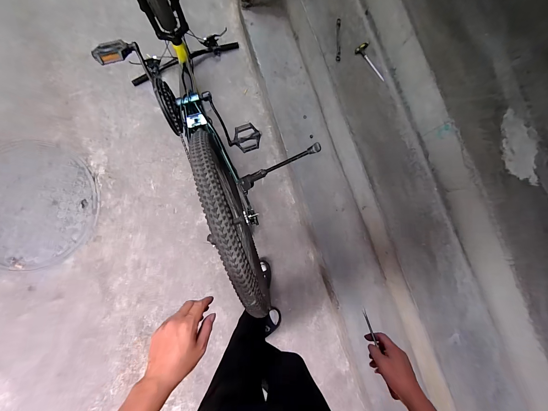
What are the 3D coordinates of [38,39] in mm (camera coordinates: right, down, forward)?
(-1320, -931, 1293)

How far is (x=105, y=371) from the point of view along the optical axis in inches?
45.02

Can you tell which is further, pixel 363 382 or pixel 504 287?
pixel 363 382

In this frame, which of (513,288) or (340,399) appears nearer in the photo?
(513,288)

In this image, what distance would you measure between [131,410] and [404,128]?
1.34 m

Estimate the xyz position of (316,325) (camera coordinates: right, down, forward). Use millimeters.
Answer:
(231, 662, 1266)

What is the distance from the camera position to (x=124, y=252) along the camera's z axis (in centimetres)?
123.6

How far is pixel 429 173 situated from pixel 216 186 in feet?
3.38

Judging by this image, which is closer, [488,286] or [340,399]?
[488,286]

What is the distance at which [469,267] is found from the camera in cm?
107.6

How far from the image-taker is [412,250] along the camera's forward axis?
106.6cm

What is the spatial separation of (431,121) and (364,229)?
589 mm

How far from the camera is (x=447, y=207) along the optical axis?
108.6 centimetres

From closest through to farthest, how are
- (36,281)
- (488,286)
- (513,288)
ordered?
(513,288)
(488,286)
(36,281)

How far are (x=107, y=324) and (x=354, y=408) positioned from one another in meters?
1.37

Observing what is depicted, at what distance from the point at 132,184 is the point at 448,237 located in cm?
164.7

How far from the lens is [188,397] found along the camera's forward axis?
1.18 metres

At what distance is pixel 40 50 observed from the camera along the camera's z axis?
1.30m

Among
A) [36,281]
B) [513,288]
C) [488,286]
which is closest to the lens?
[513,288]

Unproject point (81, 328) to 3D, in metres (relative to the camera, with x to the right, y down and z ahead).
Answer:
(-0.981, 0.628, 1.173)

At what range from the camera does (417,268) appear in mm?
1049

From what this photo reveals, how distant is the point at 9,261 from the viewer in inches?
46.07

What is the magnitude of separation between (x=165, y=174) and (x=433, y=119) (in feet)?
4.46
